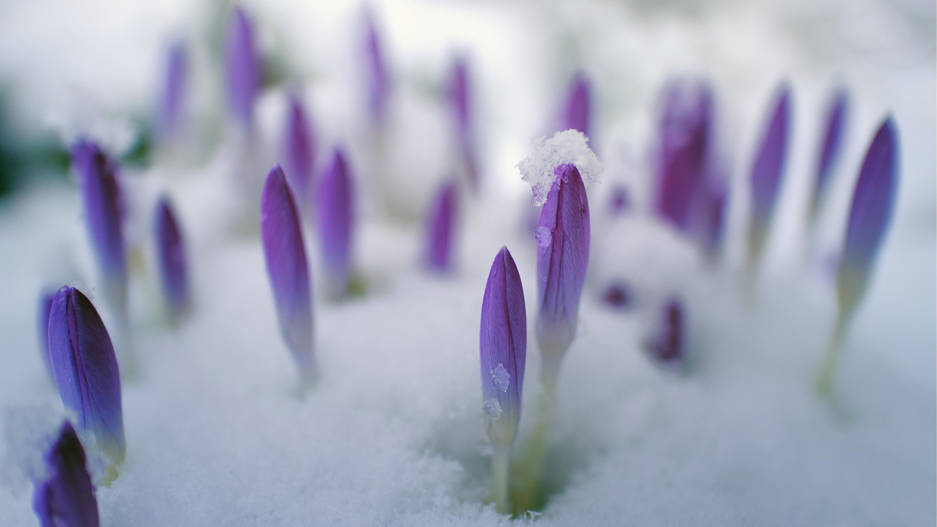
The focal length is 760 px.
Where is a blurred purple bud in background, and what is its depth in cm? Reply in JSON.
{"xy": [287, 269], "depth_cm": 15.5}
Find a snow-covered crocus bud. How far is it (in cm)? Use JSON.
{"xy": [503, 365], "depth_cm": 13.5}
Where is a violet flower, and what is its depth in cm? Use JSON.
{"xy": [864, 235], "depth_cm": 17.4}
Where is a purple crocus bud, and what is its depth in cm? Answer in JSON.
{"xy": [561, 267], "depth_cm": 13.7}
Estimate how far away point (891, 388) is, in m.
0.195
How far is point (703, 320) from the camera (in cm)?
20.8
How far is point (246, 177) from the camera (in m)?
0.230
